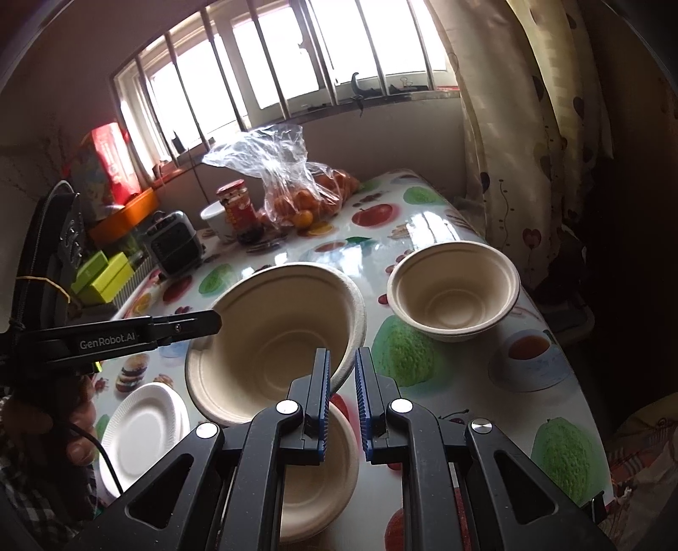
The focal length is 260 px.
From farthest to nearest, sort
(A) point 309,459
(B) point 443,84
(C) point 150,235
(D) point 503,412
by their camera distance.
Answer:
(B) point 443,84 > (C) point 150,235 > (D) point 503,412 > (A) point 309,459

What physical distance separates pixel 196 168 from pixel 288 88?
1.274 ft

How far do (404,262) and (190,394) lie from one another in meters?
0.236

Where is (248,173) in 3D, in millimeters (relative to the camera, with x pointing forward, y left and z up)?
(524, 201, 257)

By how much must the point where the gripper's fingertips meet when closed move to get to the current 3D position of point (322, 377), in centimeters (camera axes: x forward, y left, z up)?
(-3.1, 0.7, 0.2)

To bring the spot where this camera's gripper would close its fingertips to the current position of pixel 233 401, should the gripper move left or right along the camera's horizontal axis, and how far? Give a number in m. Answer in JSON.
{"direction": "left", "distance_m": 0.070}

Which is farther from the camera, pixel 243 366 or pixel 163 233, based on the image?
pixel 163 233

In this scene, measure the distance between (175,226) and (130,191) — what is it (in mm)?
427

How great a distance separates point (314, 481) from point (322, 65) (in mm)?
830

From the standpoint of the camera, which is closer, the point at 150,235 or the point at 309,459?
the point at 309,459

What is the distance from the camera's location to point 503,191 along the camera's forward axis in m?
0.416

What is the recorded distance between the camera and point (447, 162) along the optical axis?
646mm

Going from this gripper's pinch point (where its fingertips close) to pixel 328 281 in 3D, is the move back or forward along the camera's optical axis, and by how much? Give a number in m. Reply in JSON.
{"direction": "forward", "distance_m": 0.053}

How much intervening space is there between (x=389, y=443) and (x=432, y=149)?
0.754 metres

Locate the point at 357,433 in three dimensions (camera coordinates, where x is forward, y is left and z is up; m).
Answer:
(0.199, -0.017, -0.125)

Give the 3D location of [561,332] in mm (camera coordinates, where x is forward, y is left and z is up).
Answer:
(495, -589, -117)

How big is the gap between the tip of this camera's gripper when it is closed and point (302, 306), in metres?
0.081

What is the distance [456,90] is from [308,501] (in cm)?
89.9

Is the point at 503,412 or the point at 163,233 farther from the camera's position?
the point at 163,233

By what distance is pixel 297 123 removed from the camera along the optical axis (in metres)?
0.614

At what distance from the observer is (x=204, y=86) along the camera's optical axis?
543mm

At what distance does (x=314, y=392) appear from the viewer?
0.294 ft

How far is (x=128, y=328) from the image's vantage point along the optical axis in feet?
0.319

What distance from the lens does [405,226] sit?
41.6 cm

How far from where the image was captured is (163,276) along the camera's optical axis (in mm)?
559

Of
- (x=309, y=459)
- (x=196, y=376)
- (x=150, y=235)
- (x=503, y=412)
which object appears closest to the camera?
(x=309, y=459)

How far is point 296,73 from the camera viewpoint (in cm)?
58.2
